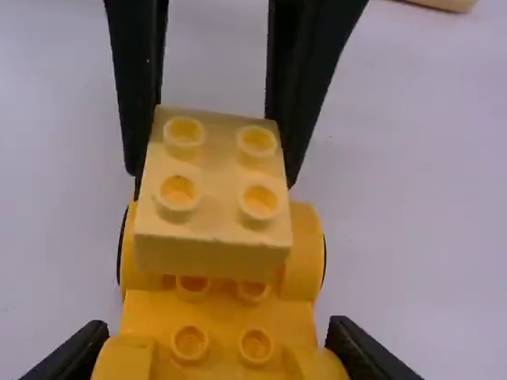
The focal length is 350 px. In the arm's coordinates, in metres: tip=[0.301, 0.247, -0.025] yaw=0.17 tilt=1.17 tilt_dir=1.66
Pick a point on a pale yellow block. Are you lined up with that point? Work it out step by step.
Pale yellow block: pixel (216, 178)
Spot straight below the gripper: (222, 338)
Offset right in the picture ≈ -0.009 m
Offset up in the picture ≈ 0.020 m
Picture right, in the arm's axes = (cos(yaw), sin(yaw)) = (cos(0.17), sin(0.17)) = (0.986, 0.169)
Picture up, in the arm's axes = (-sin(yaw), cos(yaw)) = (-0.169, 0.986)
Move = offset right * picture right + offset up * picture up = -0.009 * (0.986, 0.169) + 0.020 * (-0.169, 0.986) = (-0.012, 0.018) m
Goal = tip + move = (0.301, 0.247) + (-0.012, 0.018) = (0.289, 0.265) m
Length of the move = sqrt((-0.012)^2 + 0.018^2) = 0.022 m
Lined up (within 0.02 m)? 0.022 >= 0.02, so no
